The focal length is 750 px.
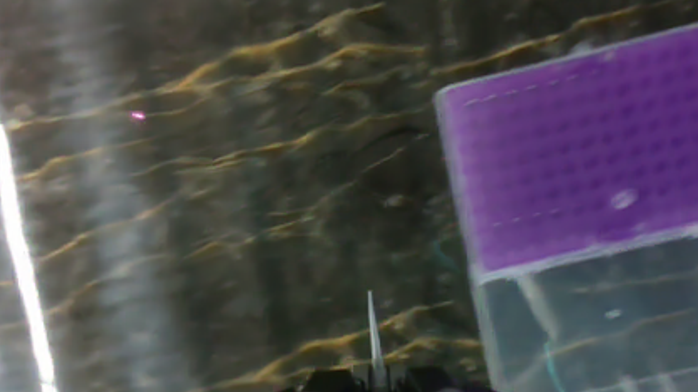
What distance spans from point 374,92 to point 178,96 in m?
0.09

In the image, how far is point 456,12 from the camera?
34.9 centimetres

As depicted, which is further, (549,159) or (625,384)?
(625,384)

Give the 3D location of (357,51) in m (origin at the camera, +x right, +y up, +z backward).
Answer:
(0.004, 0.068, -0.355)

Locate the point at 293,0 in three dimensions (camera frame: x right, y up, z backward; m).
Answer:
(-0.026, 0.091, -0.353)

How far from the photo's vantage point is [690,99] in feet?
1.00

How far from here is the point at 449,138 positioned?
31.6 cm

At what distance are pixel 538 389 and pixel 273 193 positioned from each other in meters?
0.16

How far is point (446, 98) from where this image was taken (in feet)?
1.02

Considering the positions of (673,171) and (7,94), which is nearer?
(673,171)

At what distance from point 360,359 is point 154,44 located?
18.2 centimetres

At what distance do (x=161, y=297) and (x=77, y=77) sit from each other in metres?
0.11

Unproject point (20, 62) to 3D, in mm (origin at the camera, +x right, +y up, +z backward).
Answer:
(-154, 63, -365)

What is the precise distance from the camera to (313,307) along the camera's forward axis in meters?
0.38

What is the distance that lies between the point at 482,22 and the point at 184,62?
142 mm

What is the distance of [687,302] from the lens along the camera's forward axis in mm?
362

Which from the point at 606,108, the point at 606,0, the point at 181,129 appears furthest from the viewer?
the point at 181,129

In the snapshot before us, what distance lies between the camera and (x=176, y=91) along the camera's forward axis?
1.191ft

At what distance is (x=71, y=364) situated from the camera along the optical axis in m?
0.39

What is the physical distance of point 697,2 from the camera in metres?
0.34

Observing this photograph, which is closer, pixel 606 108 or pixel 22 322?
pixel 606 108

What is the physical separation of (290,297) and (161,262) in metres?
0.07

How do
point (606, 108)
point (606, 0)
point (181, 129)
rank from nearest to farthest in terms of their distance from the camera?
point (606, 108) → point (606, 0) → point (181, 129)
